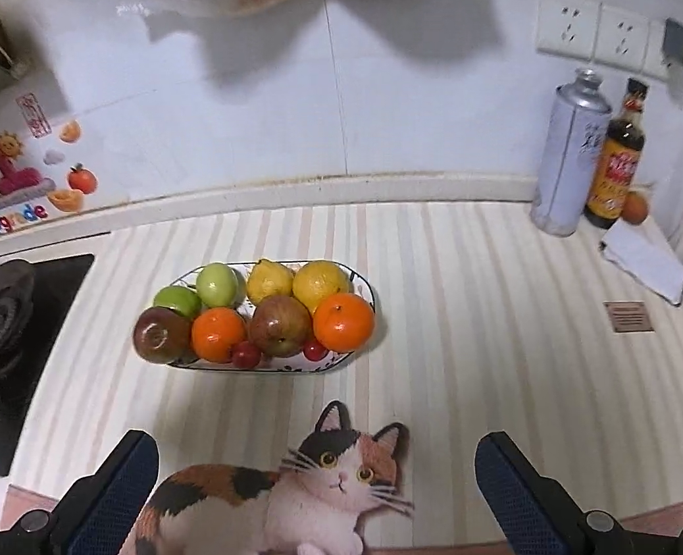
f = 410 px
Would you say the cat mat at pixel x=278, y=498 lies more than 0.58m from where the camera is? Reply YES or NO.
NO.
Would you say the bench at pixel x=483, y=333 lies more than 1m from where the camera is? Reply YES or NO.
NO.
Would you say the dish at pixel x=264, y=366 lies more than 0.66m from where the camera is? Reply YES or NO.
NO.
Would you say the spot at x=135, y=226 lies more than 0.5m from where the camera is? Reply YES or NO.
YES.
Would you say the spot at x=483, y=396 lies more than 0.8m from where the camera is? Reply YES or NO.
NO.
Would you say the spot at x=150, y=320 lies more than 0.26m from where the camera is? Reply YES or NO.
YES.
